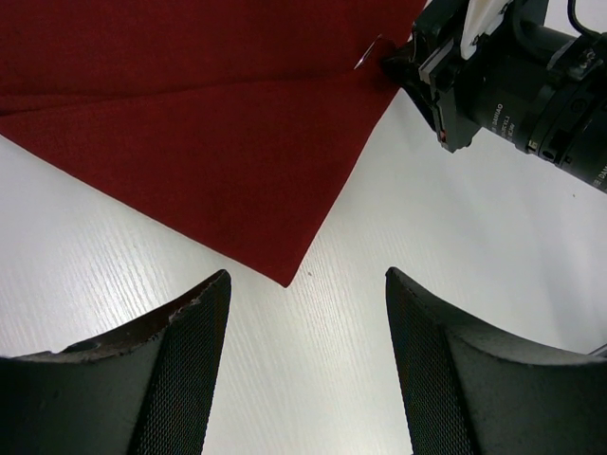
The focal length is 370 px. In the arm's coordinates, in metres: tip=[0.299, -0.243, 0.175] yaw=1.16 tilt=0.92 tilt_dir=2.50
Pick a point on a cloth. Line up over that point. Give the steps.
Cloth: at (222, 116)
Where the gripper would land: (249, 253)
Offset right in the picture ~ -0.021 m
Offset up in the picture ~ 0.109 m
Picture right, in the arm's axes = (cos(yaw), sin(yaw)) = (cos(1.16), sin(1.16)) = (0.399, 0.917)
Picture up, in the arm's axes = (-sin(yaw), cos(yaw)) = (-0.917, 0.399)
Move = offset right * picture right + offset up * picture up = -0.021 * (0.399, 0.917) + 0.109 * (-0.917, 0.399) = (-0.108, 0.024) m
Goal = tip + move = (0.299, -0.243) + (-0.108, 0.024) = (0.191, -0.219) m
Length of the move = sqrt((-0.108)**2 + 0.024**2) = 0.111 m
Lined up already (within 0.02 m)? 0.111 >= 0.02, so no
